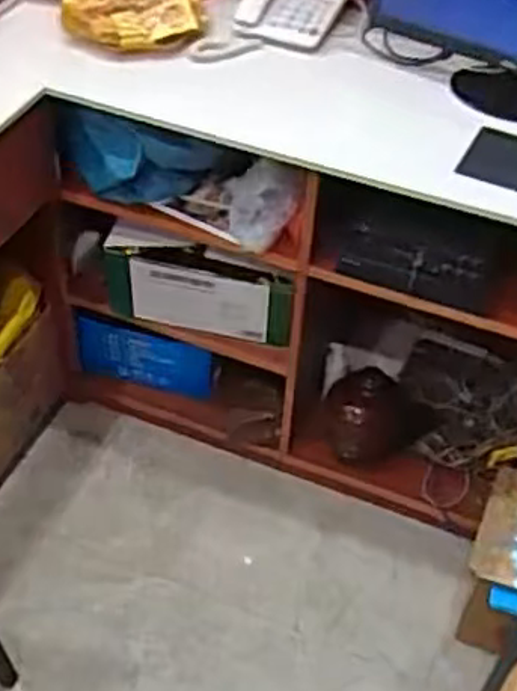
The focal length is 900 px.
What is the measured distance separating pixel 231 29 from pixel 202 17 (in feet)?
0.183

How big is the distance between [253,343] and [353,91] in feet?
1.596

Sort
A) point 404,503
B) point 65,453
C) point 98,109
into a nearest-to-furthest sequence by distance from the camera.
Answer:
point 98,109, point 404,503, point 65,453

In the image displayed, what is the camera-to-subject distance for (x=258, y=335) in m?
1.699

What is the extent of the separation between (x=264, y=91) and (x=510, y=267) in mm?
497

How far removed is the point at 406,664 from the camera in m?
1.595

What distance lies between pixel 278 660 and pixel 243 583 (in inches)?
6.99

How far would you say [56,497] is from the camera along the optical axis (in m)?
1.849

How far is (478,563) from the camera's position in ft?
4.718

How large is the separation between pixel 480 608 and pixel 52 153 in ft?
3.676

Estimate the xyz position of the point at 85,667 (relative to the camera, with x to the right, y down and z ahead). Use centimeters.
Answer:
(-31.5, 58.6, 158.7)

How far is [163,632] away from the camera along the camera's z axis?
1.654m

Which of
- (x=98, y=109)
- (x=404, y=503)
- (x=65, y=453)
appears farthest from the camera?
(x=65, y=453)

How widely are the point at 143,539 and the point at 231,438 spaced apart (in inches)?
11.10

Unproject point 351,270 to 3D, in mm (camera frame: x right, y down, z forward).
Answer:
(153, -119, 1480)

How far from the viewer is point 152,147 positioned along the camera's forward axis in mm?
1485

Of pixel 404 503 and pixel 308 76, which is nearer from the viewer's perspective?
pixel 308 76

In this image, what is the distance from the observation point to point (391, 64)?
5.098 ft

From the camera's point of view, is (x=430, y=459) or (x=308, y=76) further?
(x=430, y=459)

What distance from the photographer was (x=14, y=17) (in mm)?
1561

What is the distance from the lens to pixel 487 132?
4.639 ft

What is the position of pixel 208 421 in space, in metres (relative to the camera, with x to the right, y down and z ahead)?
(-0.108, 0.169, 1.934)
